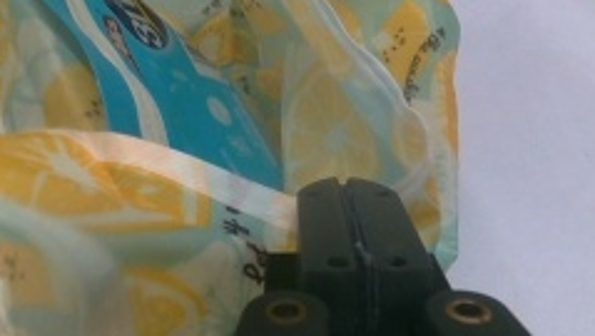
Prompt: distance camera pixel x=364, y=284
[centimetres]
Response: 8 centimetres

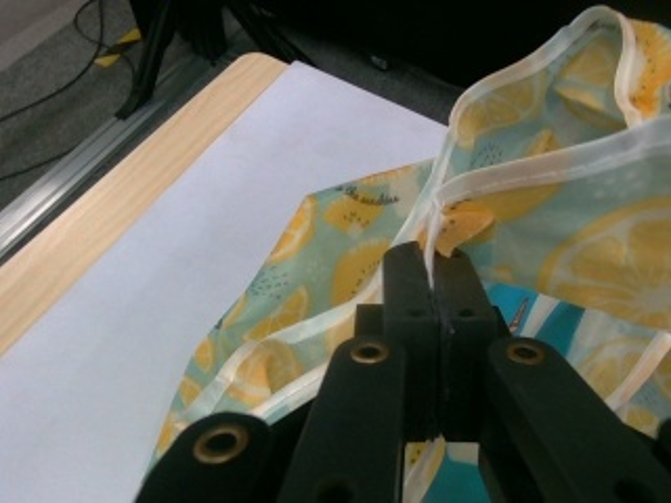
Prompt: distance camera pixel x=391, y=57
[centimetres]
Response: 137 centimetres

